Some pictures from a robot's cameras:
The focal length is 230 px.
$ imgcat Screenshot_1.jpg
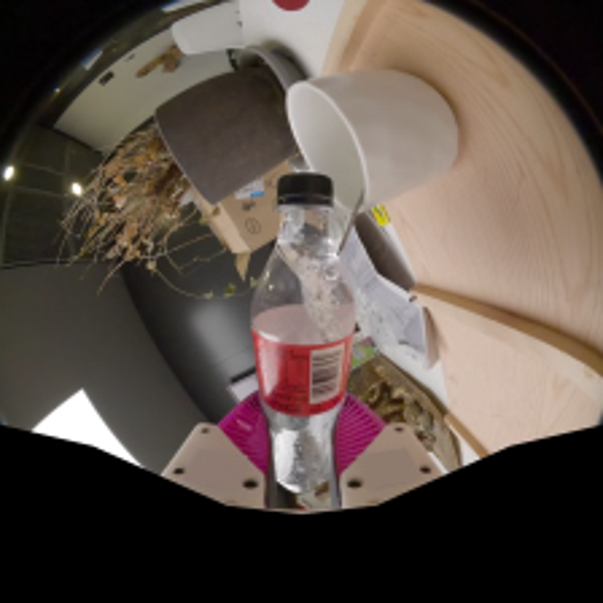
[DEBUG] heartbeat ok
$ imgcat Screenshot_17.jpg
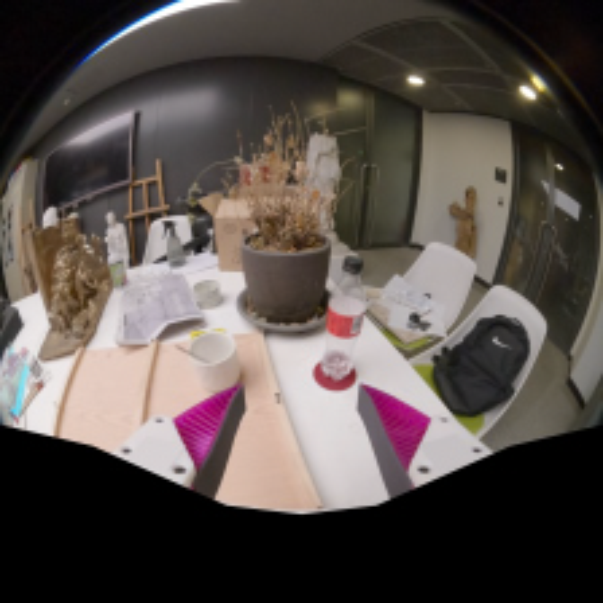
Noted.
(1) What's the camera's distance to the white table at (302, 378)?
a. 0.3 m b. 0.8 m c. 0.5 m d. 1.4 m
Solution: c.
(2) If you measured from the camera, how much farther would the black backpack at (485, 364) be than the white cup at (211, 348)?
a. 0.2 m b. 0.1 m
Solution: a.
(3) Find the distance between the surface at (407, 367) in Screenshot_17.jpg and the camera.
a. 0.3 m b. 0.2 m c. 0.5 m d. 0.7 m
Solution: c.
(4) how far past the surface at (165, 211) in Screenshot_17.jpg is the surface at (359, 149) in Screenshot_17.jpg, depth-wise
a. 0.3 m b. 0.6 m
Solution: b.
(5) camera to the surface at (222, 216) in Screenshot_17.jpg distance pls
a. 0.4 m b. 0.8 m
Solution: b.
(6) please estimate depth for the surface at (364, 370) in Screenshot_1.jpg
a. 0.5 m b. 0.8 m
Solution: b.
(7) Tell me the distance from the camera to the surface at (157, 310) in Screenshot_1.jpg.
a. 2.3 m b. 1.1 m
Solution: a.
